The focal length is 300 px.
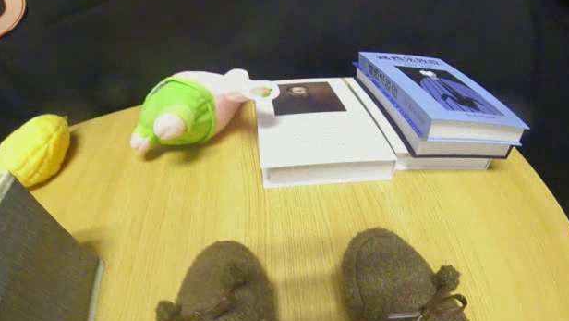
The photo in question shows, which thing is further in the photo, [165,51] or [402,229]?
[165,51]

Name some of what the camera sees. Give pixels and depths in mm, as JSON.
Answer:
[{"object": "yellow corn-shaped toy", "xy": [33, 148], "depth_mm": 395}, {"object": "round wooden table", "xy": [460, 211], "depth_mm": 321}, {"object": "white book", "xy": [321, 138], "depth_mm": 394}]

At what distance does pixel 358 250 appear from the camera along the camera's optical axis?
23.2 cm

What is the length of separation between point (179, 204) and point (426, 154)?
1.054ft

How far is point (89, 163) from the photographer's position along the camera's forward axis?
472 mm

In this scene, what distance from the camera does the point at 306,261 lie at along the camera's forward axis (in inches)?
11.10

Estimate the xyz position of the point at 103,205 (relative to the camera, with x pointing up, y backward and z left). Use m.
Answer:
(-0.062, -0.374, 0.256)

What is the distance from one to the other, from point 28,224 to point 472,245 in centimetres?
44.1

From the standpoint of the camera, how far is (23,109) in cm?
63.1

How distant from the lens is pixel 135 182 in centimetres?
40.6

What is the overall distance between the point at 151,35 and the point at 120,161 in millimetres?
361

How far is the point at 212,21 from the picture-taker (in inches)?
23.36

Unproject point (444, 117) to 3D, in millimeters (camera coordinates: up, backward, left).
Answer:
(69, -311, -182)

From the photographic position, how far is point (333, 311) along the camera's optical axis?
0.774ft

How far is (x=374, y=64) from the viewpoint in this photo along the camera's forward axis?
450 millimetres

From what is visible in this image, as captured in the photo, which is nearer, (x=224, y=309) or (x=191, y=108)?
(x=224, y=309)

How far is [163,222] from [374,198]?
0.840ft

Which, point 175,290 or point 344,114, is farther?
point 344,114
